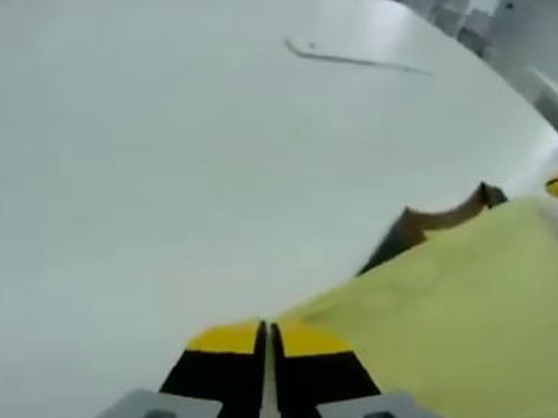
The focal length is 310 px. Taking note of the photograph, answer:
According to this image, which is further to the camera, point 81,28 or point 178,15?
point 178,15

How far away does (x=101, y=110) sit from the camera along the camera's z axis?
0.215 m

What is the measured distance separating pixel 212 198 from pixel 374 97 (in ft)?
0.780

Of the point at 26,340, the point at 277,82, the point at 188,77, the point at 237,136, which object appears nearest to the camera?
the point at 26,340

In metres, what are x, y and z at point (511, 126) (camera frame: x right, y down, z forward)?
(0.423, -0.141, 0.422)

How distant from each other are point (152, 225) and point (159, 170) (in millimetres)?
44

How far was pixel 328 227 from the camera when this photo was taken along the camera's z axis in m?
0.194

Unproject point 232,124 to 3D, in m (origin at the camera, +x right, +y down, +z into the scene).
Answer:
(-0.037, -0.067, 0.236)

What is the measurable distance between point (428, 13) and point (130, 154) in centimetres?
256.3

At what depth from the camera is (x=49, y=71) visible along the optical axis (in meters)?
0.238

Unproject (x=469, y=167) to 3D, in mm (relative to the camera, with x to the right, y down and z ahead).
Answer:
(207, -41, 284)

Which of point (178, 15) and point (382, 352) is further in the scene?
point (178, 15)

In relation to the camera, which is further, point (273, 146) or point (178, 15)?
point (178, 15)

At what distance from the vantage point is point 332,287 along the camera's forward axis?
167mm

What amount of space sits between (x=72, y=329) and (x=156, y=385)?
1.98 inches

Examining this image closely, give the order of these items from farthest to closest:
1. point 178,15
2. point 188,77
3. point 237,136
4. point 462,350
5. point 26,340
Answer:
point 178,15, point 188,77, point 237,136, point 462,350, point 26,340

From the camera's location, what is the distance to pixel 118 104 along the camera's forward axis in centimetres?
22.4

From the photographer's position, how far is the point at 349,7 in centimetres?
62.8

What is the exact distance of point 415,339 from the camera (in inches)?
5.76

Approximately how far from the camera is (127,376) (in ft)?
0.371

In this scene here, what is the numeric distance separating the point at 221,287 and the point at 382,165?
16.9 centimetres

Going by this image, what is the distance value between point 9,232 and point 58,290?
0.057m

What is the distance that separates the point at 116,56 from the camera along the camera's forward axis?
0.274m
